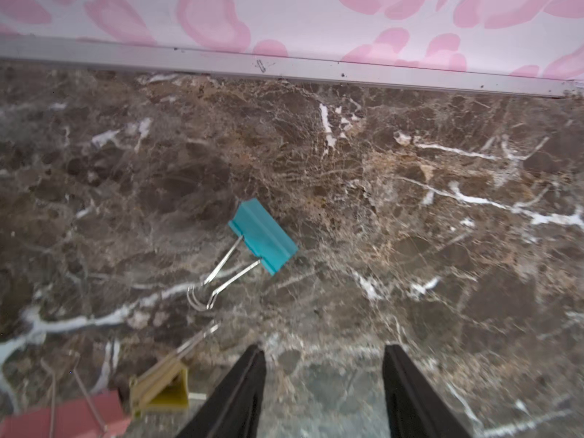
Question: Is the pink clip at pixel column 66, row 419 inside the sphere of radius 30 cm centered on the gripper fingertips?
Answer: Yes.

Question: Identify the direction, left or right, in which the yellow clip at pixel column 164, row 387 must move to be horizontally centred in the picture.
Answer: Right.

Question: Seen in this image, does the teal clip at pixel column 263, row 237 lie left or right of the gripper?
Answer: Left.

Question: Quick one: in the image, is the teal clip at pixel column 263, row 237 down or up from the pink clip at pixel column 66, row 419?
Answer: Up.

